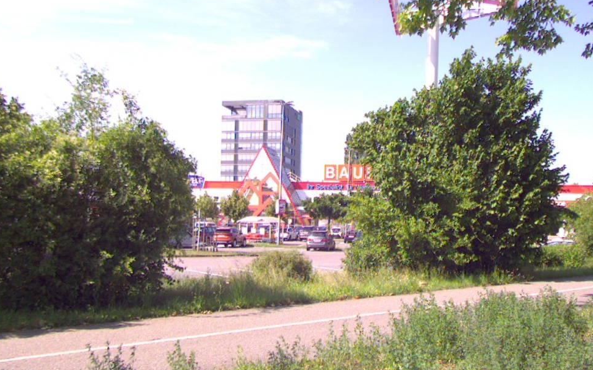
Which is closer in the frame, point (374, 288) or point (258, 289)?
point (258, 289)

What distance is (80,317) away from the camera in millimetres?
8880

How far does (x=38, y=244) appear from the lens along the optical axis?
9.41 metres

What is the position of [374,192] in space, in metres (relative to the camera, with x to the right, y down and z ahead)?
(2.37, 0.23, 18.44)

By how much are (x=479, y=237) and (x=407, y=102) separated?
4808 mm

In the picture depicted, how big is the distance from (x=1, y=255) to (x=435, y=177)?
11.8 metres

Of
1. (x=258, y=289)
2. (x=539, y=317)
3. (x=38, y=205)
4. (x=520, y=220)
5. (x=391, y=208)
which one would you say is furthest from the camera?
(x=520, y=220)

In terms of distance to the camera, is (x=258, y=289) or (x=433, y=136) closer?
(x=258, y=289)

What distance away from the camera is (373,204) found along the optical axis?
16595 millimetres

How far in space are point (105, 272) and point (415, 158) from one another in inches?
451

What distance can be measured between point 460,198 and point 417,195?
185 centimetres

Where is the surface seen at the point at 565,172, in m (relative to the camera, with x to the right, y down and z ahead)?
(8.40, -0.36, 18.92)

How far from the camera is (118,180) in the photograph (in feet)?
34.3

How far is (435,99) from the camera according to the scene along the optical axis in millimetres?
18015

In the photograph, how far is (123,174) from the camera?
10426 mm

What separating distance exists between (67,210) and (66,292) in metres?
1.28

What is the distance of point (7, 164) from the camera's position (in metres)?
9.32

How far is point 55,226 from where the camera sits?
9549 millimetres

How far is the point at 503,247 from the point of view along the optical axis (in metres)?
17.6

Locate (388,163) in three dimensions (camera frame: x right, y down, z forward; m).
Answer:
(2.52, -0.56, 16.67)

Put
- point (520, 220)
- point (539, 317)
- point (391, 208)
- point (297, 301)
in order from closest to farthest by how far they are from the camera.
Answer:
1. point (539, 317)
2. point (297, 301)
3. point (391, 208)
4. point (520, 220)

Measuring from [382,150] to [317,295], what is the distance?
23.9ft

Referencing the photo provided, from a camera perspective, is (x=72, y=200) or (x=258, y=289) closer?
(x=72, y=200)
